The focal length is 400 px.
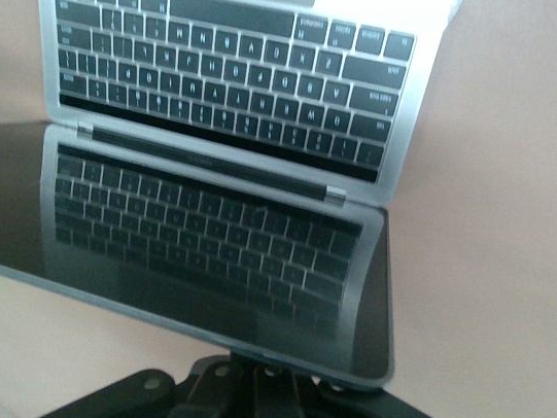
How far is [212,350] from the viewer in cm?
40.6

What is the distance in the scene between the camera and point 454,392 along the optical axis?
34.7 centimetres

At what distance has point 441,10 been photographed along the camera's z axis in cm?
23.7

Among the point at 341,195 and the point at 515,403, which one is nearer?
the point at 341,195

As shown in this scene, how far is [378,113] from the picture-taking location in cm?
26.7

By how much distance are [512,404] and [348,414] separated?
316mm

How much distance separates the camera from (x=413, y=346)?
0.340 m

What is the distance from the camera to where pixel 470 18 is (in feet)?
0.781

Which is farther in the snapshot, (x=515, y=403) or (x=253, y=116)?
(x=515, y=403)

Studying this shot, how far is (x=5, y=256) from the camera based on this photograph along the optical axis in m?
0.152

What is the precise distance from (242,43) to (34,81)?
19.7 cm

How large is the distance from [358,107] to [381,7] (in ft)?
0.207

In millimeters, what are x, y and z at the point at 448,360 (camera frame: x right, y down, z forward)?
(144, 128, 336)

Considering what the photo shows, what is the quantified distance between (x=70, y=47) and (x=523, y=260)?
1.260ft

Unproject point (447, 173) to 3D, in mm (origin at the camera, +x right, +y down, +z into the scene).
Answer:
(119, -25, 278)

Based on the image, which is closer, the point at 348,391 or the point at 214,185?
the point at 348,391

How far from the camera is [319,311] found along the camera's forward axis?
152 mm

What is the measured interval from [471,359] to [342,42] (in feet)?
0.895

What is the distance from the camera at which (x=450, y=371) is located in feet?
1.114

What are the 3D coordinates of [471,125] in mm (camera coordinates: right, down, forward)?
(129, -56, 262)

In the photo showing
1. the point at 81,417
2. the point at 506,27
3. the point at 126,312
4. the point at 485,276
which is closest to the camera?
the point at 81,417

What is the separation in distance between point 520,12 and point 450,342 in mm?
249

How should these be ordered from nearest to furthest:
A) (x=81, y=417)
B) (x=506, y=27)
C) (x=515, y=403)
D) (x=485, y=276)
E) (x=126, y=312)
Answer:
1. (x=81, y=417)
2. (x=126, y=312)
3. (x=506, y=27)
4. (x=485, y=276)
5. (x=515, y=403)
